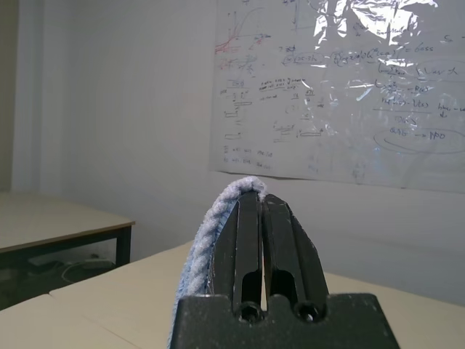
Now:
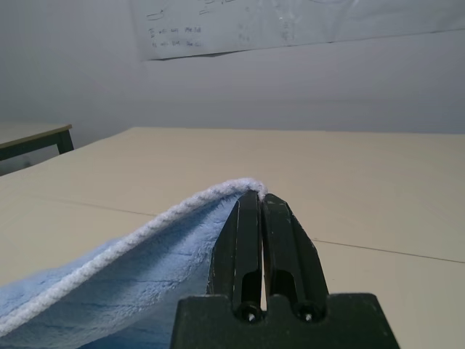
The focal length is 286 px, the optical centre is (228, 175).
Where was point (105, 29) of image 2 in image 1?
[183, 139]
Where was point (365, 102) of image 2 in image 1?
[441, 253]
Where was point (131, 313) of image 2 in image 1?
out of view
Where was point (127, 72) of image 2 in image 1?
[194, 177]
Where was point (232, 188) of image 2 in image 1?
moved
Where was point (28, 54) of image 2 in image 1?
[110, 146]
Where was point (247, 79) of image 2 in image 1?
[311, 206]
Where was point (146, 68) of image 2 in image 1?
[213, 178]
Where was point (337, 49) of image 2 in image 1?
[410, 195]
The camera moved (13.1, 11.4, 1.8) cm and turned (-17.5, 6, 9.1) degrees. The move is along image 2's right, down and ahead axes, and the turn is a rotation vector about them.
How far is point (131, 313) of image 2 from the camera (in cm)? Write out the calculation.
In image 1: out of view, so can't triangulate
Depth ≈ 14.7 cm
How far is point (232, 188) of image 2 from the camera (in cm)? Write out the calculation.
In image 1: it moved, so can't triangulate
Depth ≈ 12.8 cm
